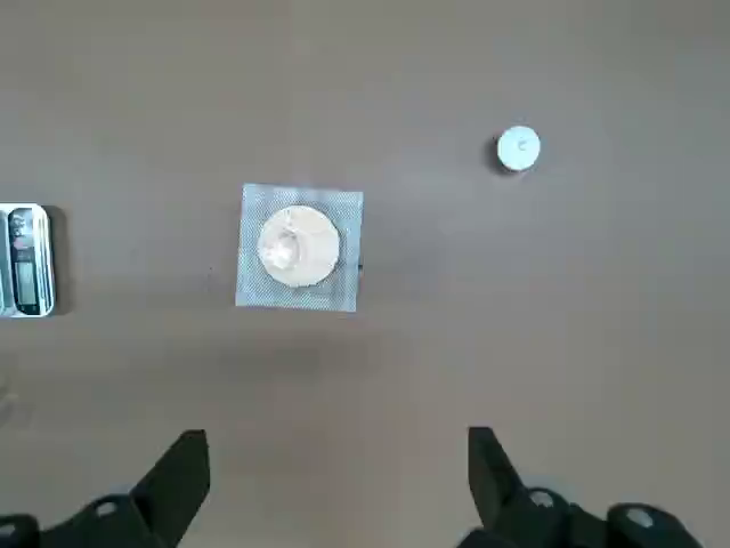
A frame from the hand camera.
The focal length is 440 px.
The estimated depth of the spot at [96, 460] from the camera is 61.6 cm.
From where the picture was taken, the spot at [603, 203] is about 57.1 cm away.
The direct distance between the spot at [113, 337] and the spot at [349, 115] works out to 43.6 cm.
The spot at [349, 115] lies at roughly 56.8 cm from the camera.
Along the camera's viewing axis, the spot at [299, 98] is 56.8 cm out.
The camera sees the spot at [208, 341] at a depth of 59.9 cm.
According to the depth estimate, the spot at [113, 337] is 60.0 cm from the camera.
